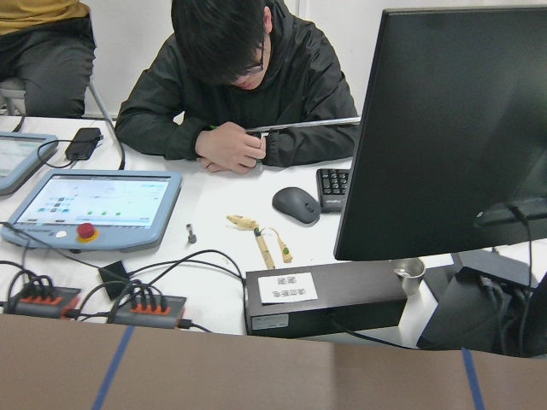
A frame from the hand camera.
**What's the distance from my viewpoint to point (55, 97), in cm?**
116.8 centimeters

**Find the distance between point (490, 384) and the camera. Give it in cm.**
42.8 centimeters

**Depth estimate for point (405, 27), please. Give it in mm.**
319 millimeters

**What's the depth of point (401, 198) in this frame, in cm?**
45.3 centimeters

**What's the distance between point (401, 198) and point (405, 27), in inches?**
7.7 inches

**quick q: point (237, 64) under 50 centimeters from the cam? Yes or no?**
no

